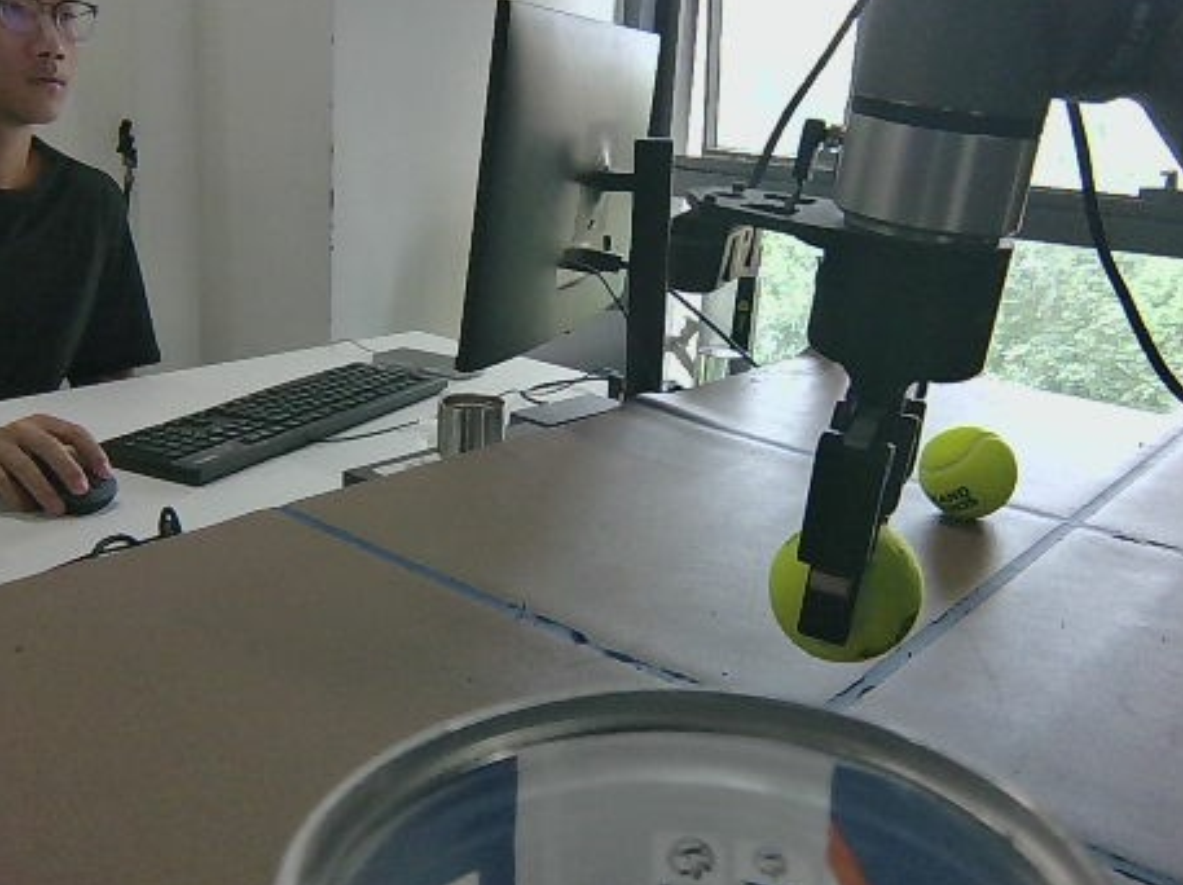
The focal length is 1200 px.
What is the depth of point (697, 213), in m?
0.47
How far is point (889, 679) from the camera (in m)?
0.62
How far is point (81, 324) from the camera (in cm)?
152.6
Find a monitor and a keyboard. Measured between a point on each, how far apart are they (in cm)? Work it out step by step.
Monitor: pixel (570, 78), depth ≈ 113.0 cm
Keyboard: pixel (203, 446), depth ≈ 118.6 cm
Gap in the image plane ≈ 50.1 cm
Depth gap = 118.6 - 113.0 = 5.6 cm
Distance = sqrt(gap in the image plane^2 + depth gap^2) = sqrt(50.1^2 + 5.6^2) = 50.4 cm
